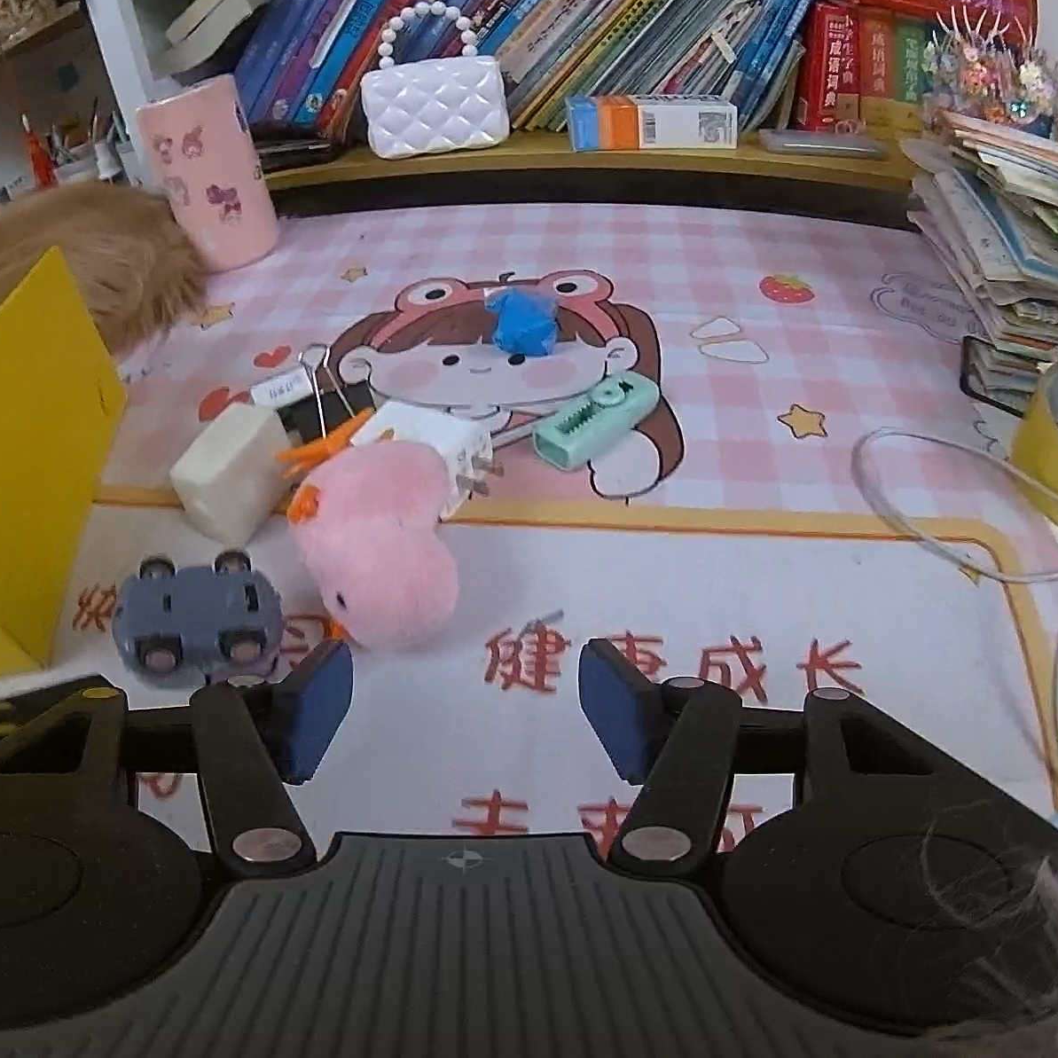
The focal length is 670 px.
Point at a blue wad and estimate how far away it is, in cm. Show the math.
Pixel: (524, 322)
Edge pixels: (496, 321), (558, 321)
Apparent size = 558 - 496 = 62 px
True size ≈ 3.3 cm
Distance = focal length * true size / apparent size = 670 * 3.3 / 62 = 35.7 cm
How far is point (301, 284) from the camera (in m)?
0.472
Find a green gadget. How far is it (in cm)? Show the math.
Pixel: (595, 419)
Edge pixels: (581, 396), (614, 446)
Apparent size = sqrt((614 - 581)^2 + (446 - 396)^2) = 60 px
True size ≈ 2.7 cm
Distance = focal length * true size / apparent size = 670 * 2.7 / 60 = 30.2 cm
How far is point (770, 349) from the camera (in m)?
0.338
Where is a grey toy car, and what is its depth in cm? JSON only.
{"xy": [200, 615], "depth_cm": 21.0}
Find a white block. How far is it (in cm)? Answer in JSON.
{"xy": [227, 473], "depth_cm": 27.0}
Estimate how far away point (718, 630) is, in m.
0.225
